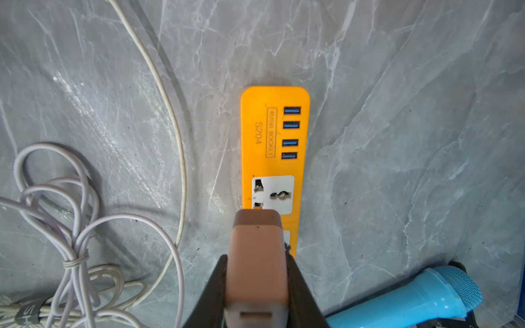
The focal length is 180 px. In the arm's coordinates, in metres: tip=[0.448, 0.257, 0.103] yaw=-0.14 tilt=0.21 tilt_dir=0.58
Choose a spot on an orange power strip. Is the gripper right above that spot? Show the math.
Orange power strip: at (264, 127)
Where the gripper would land: (258, 264)
Offset right in the picture ≈ 0.012 m
Offset up in the picture ≈ 0.057 m
Picture right, in the arm's axes = (cos(yaw), sin(yaw)) = (cos(-0.14), sin(-0.14)) = (0.990, -0.140)
Picture up, in the arm's axes = (-sin(yaw), cos(yaw)) = (0.140, 0.990)
Move = offset right · picture right + offset up · picture up = 0.012 · (0.990, -0.140) + 0.057 · (0.140, 0.990) = (0.020, 0.055) m
Target = tip + move = (0.448, 0.257) + (0.020, 0.055) = (0.468, 0.312) m
Length of the move = √(0.020² + 0.055²) = 0.059 m
Lined up (within 0.02 m)? 0.059 ≥ 0.02, so no
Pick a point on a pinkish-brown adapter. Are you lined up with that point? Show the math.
Pinkish-brown adapter: at (256, 249)
Where the gripper would land: (258, 264)
Offset right in the picture ≈ -0.002 m
Offset up in the picture ≈ 0.015 m
Picture right, in the arm's axes = (cos(yaw), sin(yaw)) = (cos(-0.14), sin(-0.14)) = (0.990, -0.140)
Picture up, in the arm's axes = (-sin(yaw), cos(yaw)) = (0.140, 0.990)
Move = offset right · picture right + offset up · picture up = -0.002 · (0.990, -0.140) + 0.015 · (0.140, 0.990) = (0.000, 0.015) m
Target = tip + move = (0.448, 0.257) + (0.000, 0.015) = (0.448, 0.272) m
Length of the move = √(0.000² + 0.015²) = 0.015 m
Lined up (within 0.02 m)? 0.015 < 0.02, so yes
